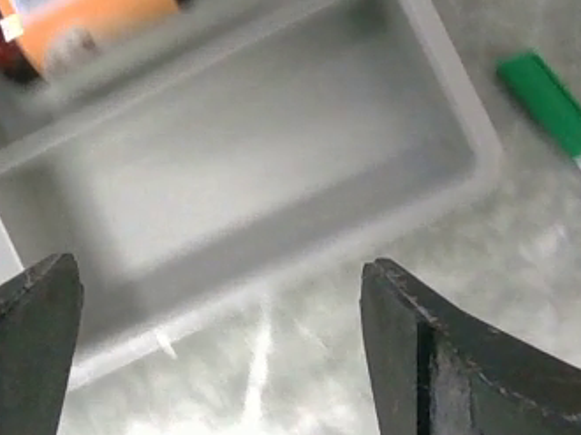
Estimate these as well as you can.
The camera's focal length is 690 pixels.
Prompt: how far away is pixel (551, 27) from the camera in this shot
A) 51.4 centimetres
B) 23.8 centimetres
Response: B)

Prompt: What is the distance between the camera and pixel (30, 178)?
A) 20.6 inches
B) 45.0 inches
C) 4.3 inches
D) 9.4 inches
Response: D)

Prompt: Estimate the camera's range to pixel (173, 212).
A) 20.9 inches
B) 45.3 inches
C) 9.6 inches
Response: C)

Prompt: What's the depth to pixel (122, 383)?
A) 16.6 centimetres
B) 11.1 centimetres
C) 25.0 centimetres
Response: C)

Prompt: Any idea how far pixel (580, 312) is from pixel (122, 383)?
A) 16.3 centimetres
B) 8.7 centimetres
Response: A)

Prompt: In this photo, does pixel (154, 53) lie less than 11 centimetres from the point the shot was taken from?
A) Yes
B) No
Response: B)

